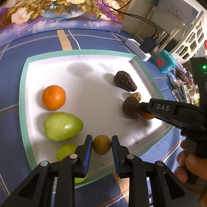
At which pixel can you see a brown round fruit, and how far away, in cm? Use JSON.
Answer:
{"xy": [101, 147], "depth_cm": 10.4}

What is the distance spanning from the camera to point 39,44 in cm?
19.5

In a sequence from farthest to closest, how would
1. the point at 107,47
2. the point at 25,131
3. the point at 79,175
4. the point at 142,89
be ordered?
the point at 107,47 > the point at 142,89 > the point at 25,131 > the point at 79,175

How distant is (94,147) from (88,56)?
0.640ft

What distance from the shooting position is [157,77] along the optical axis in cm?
31.2

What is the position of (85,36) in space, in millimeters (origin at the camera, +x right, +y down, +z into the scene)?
(-59, -236, 277)

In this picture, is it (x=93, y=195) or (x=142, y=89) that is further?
(x=142, y=89)

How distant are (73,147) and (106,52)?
0.719 feet

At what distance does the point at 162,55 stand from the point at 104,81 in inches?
12.03

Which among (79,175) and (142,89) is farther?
(142,89)

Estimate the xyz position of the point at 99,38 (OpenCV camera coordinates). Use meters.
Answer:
(-0.012, -0.240, 0.299)

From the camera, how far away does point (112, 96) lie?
193mm

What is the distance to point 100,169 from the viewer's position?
0.404 ft

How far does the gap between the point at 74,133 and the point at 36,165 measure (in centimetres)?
7.1

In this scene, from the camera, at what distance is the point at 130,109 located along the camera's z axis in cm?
16.5

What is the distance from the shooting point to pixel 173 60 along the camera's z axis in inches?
11.38

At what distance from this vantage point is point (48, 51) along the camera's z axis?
0.190 metres

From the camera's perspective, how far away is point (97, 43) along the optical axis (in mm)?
273
